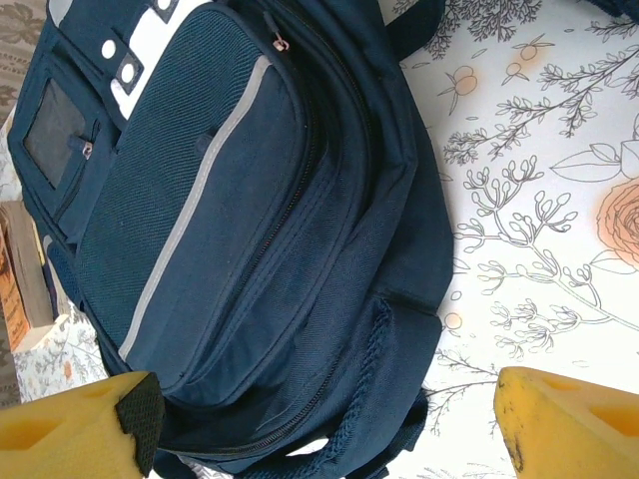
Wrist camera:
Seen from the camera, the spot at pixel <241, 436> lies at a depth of 8.4 in.
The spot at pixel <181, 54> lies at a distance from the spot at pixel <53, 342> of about 17.5 in.
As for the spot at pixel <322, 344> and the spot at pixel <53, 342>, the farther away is the spot at pixel <53, 342>.
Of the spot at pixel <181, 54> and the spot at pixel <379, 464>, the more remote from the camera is the spot at pixel <181, 54>.
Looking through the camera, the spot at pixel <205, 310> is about 8.6 in away.
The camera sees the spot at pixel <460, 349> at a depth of 8.0 in.
